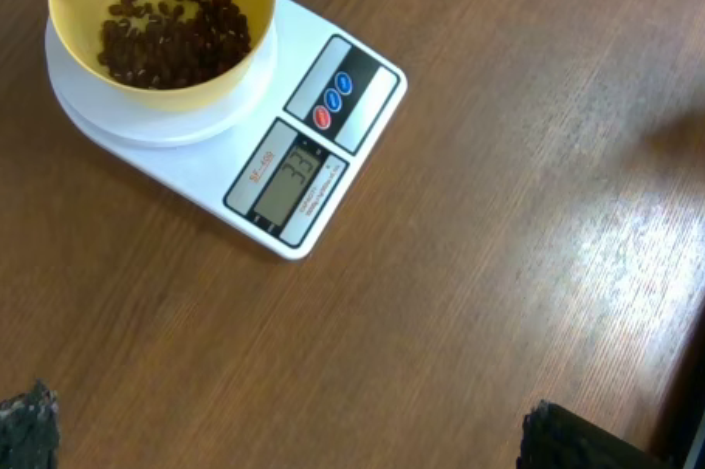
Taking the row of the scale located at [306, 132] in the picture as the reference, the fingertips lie below it.
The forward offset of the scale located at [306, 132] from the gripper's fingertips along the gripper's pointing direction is 10.0 inches.
